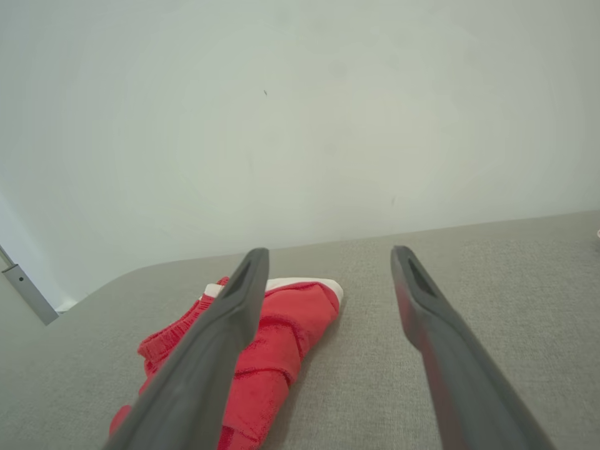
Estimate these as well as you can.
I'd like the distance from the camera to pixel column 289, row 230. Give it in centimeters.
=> 69cm
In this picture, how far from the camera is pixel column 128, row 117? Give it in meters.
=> 0.74m
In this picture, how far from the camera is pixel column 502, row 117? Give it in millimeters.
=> 461mm
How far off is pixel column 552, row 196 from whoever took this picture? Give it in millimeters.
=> 468mm
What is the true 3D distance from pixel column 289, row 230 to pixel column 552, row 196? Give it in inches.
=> 20in
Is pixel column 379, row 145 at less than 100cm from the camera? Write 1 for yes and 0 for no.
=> 1
